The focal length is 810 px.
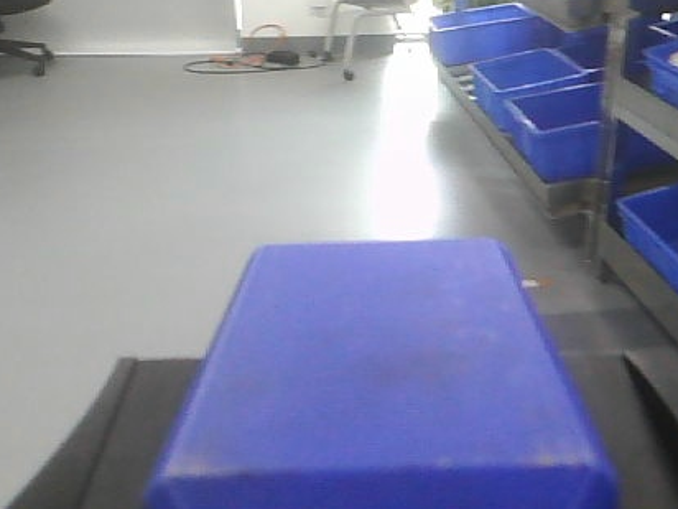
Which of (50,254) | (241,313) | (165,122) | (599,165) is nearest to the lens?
(241,313)

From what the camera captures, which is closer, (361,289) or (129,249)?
(361,289)

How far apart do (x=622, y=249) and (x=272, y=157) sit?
57.82 inches

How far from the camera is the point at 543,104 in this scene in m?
2.44

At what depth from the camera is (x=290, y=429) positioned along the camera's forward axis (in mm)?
77

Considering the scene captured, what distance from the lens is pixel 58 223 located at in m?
2.59

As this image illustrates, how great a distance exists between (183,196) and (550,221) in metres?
1.20

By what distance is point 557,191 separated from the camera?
7.210ft

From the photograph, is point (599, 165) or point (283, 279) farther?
point (599, 165)

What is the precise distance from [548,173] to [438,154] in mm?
847

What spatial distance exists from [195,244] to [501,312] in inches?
93.44

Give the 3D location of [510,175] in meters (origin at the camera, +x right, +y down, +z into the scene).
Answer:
(0.597, -0.275, 2.809)

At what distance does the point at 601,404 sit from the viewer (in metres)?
0.09

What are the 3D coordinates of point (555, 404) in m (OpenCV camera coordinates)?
(0.020, 0.014, 0.077)

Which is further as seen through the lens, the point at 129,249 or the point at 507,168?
the point at 507,168

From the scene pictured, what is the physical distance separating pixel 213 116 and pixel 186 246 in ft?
4.00

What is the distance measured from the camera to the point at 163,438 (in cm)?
8.8

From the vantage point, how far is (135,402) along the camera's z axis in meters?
0.09

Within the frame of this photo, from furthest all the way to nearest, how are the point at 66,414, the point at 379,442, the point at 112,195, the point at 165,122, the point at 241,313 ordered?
the point at 165,122 > the point at 112,195 > the point at 66,414 > the point at 241,313 > the point at 379,442

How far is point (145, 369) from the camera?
9.9cm

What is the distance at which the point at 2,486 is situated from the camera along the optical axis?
1.59m

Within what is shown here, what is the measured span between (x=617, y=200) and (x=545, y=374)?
1.96 metres

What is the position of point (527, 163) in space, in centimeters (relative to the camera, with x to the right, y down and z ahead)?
(54.9, -26.4, 235.2)
